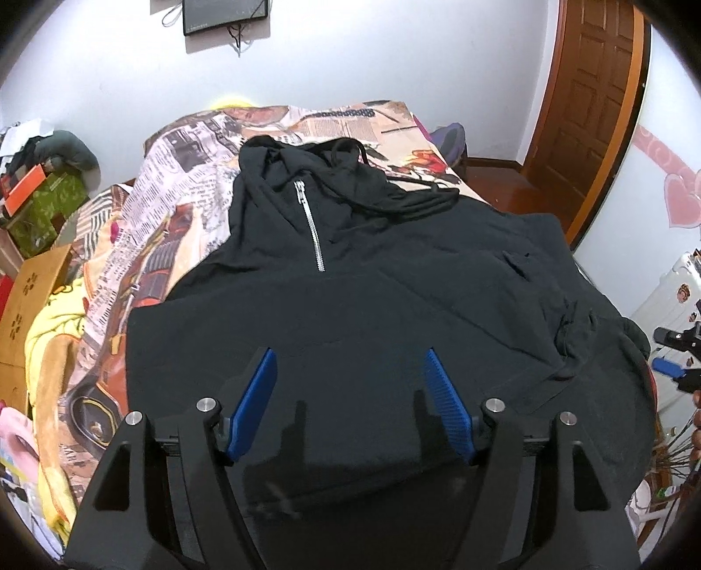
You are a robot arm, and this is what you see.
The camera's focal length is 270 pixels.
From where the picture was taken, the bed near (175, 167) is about 0.425m away.
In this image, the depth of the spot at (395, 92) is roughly 1.227m.
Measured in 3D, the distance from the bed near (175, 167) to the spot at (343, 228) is 0.417m.
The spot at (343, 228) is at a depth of 0.279m.
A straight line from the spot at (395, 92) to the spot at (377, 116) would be 0.885m long.
